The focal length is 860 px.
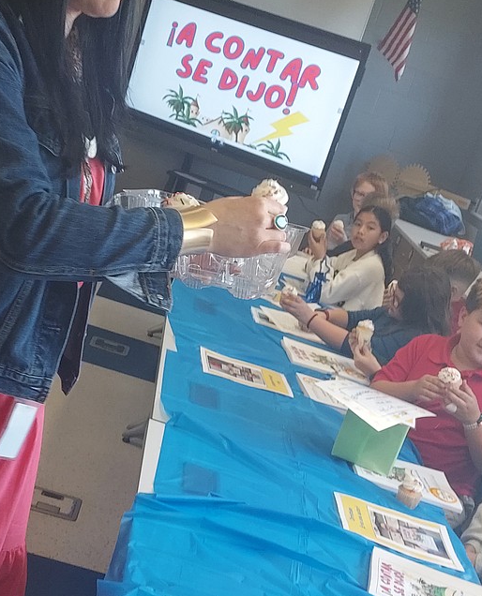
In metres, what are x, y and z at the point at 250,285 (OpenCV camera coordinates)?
(0.02, -0.02, 1.86)

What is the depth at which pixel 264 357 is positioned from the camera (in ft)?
8.75

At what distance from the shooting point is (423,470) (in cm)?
214

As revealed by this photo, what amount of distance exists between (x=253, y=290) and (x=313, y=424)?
0.42 m

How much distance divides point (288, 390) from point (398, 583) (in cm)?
93

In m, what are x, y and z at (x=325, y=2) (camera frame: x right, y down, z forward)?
(0.59, -2.04, 6.36)

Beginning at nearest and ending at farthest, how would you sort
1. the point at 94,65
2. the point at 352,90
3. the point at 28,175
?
the point at 28,175 < the point at 94,65 < the point at 352,90

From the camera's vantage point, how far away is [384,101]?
653 cm

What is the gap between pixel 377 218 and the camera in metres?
3.71

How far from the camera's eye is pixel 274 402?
2229mm

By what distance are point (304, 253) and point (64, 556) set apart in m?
2.50

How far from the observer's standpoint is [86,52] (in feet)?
4.04

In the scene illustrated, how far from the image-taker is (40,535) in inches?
96.4

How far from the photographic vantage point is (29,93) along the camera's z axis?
1057 millimetres

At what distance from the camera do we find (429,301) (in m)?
3.18

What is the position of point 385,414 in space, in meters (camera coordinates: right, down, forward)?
(0.33, 0.27, 1.97)

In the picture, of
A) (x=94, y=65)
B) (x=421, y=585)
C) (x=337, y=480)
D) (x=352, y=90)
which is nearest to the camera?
(x=94, y=65)

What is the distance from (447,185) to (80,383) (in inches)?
155

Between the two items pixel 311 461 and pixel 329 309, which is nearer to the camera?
pixel 311 461

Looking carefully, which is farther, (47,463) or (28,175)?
(47,463)

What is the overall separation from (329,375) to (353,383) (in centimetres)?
26

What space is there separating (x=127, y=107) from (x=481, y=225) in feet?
16.2

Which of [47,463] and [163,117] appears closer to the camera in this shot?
[47,463]
